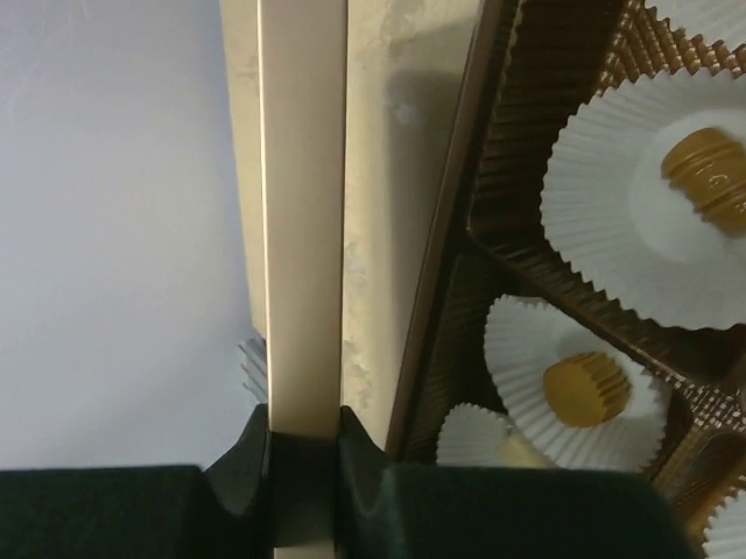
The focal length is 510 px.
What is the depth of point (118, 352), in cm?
57.2
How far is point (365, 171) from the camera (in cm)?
33.1
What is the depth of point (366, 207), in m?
0.339
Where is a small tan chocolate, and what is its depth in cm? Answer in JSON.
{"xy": [738, 195], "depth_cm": 14.0}
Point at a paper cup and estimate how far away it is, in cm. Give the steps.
Position in the image: (697, 280)
Endpoints: (671, 76), (671, 325)
Apparent size = 325 - 76 = 249 px
Real size ~ 7.0 cm
Distance = focal length * real size / apparent size = 510 * 7.0 / 249 = 14.3 cm
